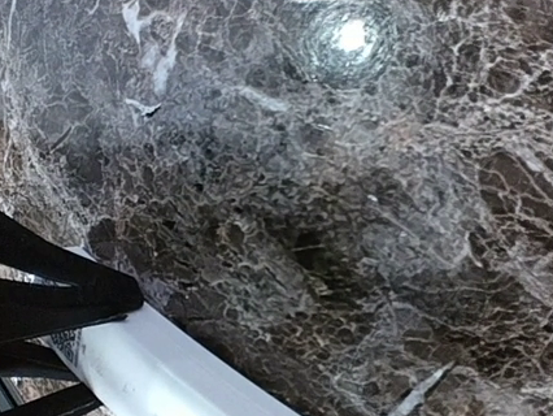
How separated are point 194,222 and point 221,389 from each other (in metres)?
0.05

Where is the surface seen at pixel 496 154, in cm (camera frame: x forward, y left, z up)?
(9.5, -5.1, 1.3)

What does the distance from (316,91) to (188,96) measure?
0.143 ft

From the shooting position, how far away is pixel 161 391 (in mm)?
119

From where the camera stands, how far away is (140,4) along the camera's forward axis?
14.7 centimetres

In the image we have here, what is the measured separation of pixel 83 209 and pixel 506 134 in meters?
0.15

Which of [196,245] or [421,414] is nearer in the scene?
[421,414]

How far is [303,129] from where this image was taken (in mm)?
118

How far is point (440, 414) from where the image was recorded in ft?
0.34

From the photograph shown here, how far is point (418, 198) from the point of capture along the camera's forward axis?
4.10 inches

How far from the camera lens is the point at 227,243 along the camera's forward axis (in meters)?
0.13

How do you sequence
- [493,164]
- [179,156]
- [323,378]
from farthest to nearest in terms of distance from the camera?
[179,156]
[323,378]
[493,164]

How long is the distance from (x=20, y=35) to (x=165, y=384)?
0.606ft

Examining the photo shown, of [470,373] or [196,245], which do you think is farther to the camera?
[196,245]

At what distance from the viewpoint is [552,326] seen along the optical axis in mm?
89

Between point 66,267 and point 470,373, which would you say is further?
point 66,267

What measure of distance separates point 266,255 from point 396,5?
3.02 inches

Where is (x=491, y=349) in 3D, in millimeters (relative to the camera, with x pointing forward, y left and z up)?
(96, -52, -34)

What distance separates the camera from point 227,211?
0.430ft

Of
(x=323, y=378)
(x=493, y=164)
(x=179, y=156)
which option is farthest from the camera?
(x=179, y=156)

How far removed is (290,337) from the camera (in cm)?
12.3

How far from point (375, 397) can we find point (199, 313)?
61mm

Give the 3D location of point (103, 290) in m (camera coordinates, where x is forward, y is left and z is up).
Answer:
(0.129, 0.054, -0.025)
